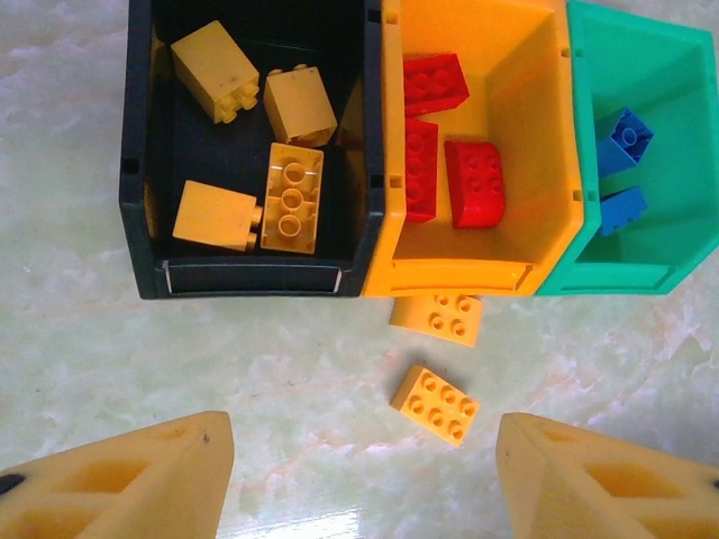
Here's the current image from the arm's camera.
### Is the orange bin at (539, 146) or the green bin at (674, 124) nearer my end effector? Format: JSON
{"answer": "orange bin"}

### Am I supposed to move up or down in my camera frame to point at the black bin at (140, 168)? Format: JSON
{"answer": "up"}

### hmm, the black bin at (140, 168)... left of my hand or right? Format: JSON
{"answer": "left"}

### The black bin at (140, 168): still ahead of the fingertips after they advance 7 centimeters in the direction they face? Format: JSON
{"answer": true}

